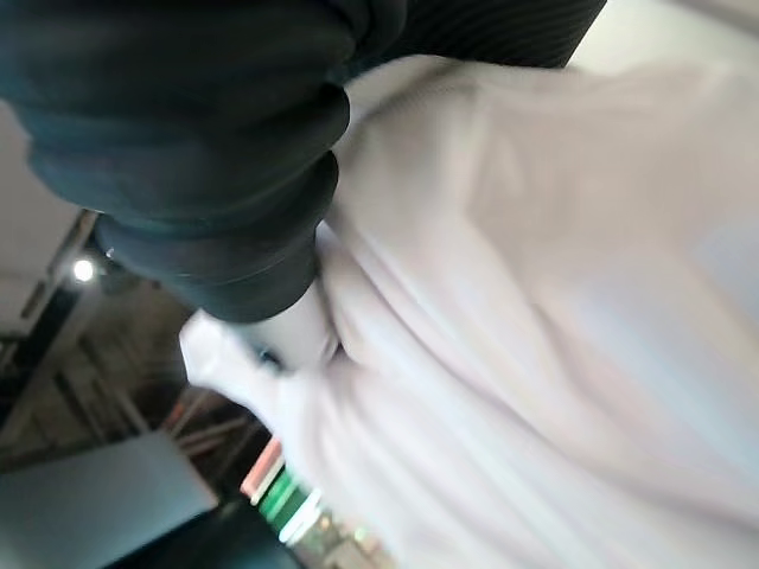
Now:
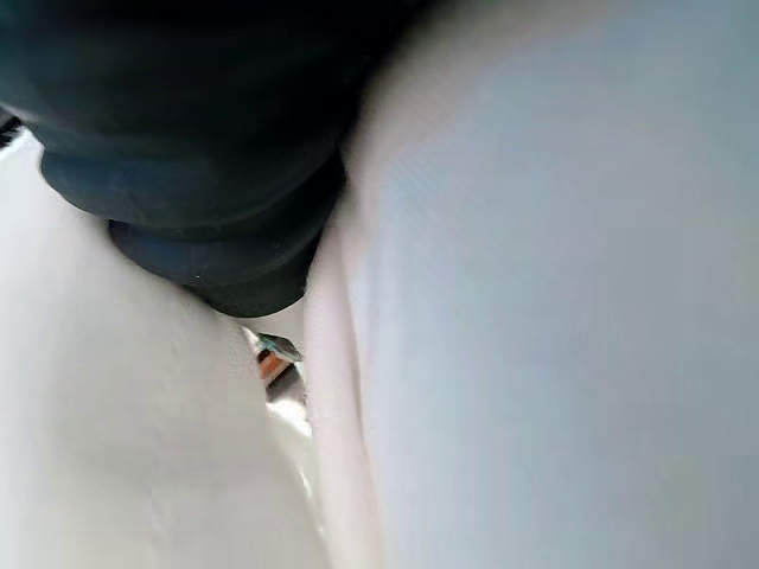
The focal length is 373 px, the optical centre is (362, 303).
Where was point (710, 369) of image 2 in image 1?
out of view
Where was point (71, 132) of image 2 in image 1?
on the gripper
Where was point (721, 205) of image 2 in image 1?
out of view
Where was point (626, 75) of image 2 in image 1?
out of view
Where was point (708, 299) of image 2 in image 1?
out of view
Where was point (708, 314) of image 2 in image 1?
out of view
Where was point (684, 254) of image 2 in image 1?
out of view
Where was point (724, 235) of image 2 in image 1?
out of view
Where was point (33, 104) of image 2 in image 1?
on the gripper
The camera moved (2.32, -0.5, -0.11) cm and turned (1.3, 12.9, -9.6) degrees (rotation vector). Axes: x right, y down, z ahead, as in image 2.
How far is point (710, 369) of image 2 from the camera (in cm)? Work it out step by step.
In image 1: out of view, so can't triangulate
Depth by eye ~ 6.3 cm
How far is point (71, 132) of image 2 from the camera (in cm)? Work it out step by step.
In image 1: it moves with the camera, so can't triangulate
Depth by eye ~ 7.2 cm
